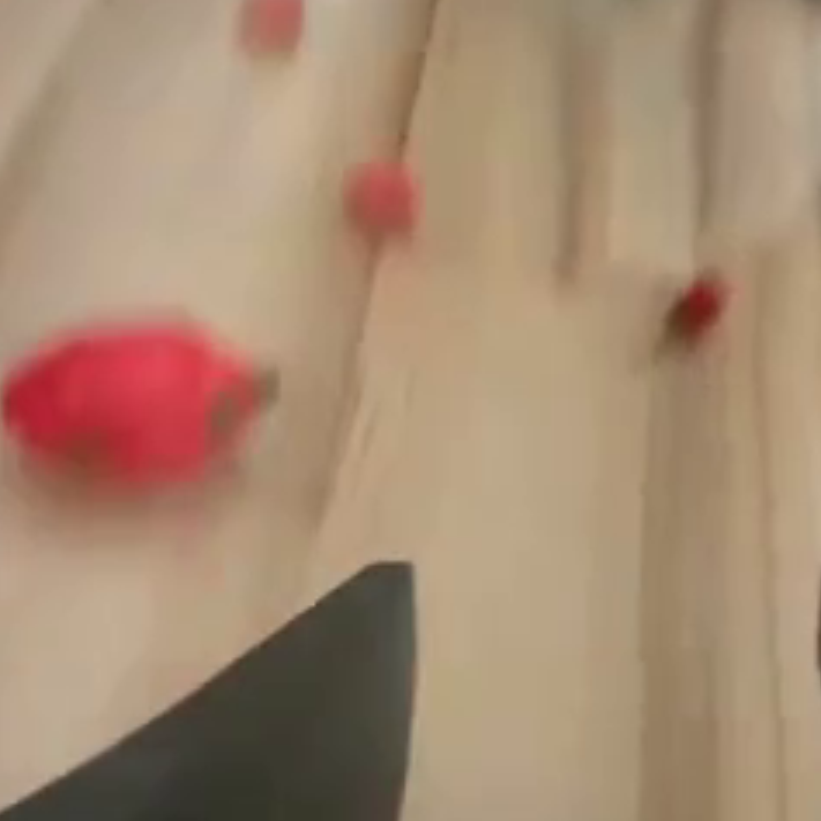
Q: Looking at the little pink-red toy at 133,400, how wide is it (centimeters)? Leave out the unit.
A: 4.5
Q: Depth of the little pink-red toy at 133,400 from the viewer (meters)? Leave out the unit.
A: 0.312
